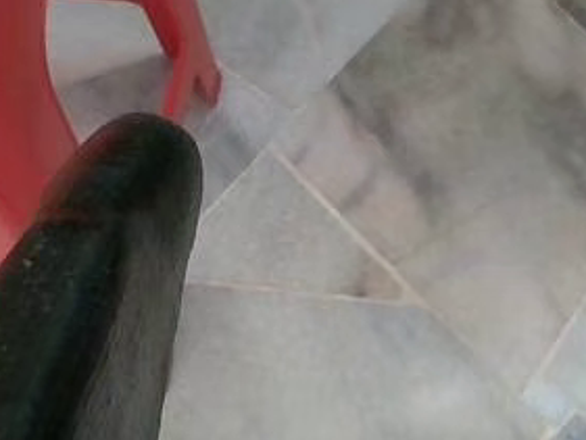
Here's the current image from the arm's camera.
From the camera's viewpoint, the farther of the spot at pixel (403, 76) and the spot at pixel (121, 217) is the spot at pixel (403, 76).
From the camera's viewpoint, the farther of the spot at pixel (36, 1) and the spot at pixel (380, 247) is the spot at pixel (380, 247).
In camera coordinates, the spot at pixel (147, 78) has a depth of 81 centimeters.
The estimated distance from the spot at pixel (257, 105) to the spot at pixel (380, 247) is 18 centimeters.
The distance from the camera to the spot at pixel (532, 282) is 74 centimeters.
